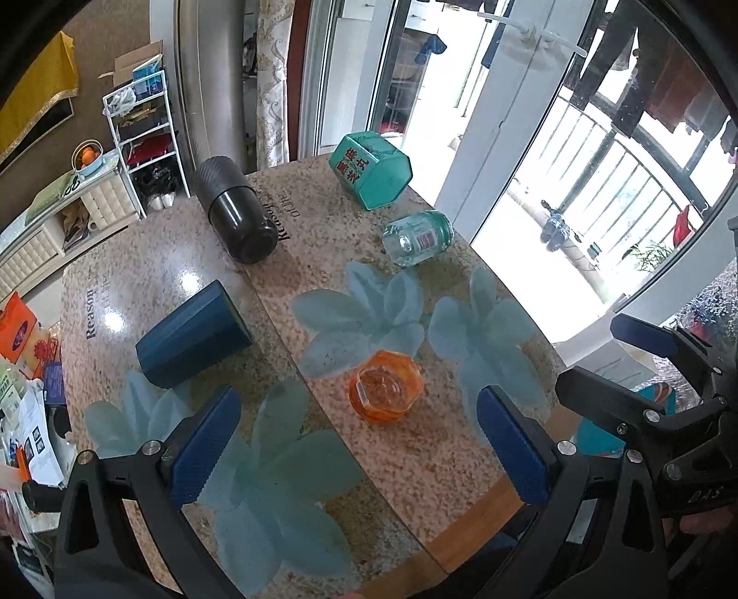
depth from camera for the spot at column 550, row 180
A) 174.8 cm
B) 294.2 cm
A) 174.8 cm
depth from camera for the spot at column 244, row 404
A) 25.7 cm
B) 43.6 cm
A) 25.7 cm
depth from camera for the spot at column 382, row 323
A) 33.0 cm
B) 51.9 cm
A) 33.0 cm
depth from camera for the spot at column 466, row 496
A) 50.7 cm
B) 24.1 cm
B) 24.1 cm
